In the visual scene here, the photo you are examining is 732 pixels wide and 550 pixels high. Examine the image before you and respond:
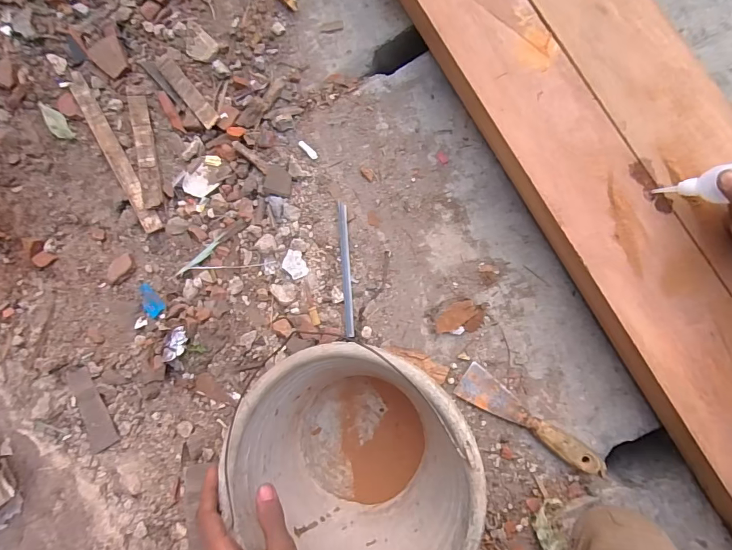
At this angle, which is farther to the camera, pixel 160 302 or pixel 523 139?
pixel 160 302

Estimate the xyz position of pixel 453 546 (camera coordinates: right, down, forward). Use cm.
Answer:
(8.3, 25.9, 39.7)

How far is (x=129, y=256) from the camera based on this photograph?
23.27 inches

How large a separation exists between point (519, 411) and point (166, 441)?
0.47 meters

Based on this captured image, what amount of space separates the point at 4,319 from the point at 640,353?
823 mm

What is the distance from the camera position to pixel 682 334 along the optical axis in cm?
43.0

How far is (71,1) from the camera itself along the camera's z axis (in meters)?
0.66

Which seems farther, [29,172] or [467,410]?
[29,172]

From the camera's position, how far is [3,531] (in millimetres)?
548

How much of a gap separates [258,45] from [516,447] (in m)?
0.66

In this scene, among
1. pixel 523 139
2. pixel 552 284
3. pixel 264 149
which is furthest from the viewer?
pixel 264 149

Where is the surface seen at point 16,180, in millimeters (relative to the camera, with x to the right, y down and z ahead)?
(-532, -143, 632)

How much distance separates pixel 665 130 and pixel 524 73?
0.16 m

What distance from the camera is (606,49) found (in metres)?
0.46

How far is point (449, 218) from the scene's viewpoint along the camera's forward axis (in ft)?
1.84

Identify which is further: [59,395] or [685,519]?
[59,395]

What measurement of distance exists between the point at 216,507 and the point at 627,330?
1.466ft

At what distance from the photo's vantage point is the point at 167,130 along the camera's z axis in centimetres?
63.1

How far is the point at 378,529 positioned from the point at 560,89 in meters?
0.55

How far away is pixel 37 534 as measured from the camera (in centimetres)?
53.6

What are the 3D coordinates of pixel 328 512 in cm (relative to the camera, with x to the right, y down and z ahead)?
(-4.7, 29.1, 51.0)

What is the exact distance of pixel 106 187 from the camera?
62.5cm

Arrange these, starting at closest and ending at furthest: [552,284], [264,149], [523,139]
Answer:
[523,139], [552,284], [264,149]
